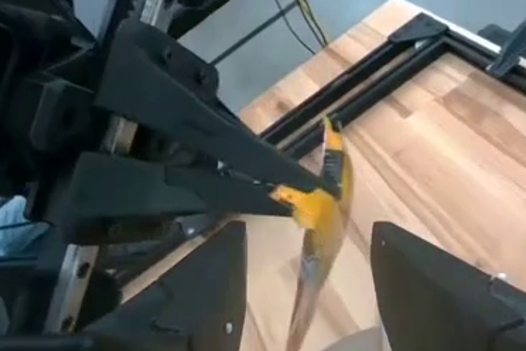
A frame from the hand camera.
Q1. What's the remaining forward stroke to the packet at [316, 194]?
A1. It's 1.2 inches.

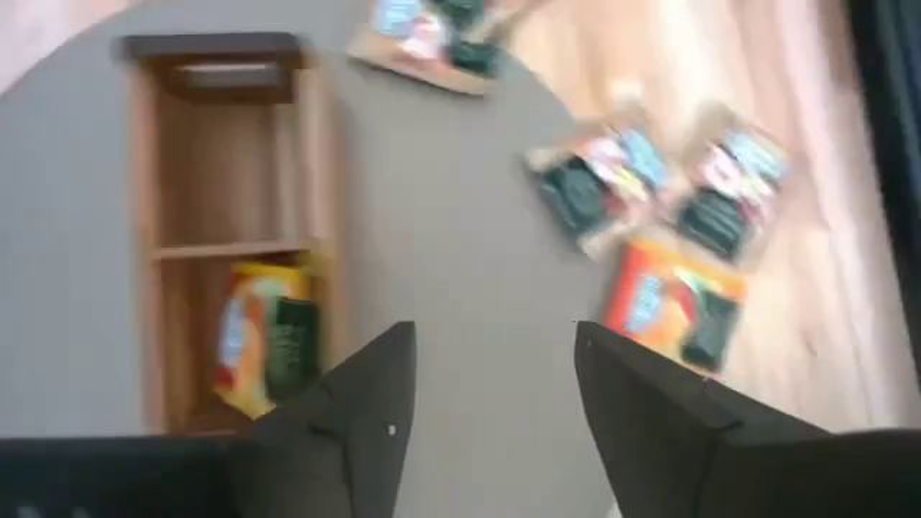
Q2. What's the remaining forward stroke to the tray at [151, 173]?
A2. It's 3.8 inches.

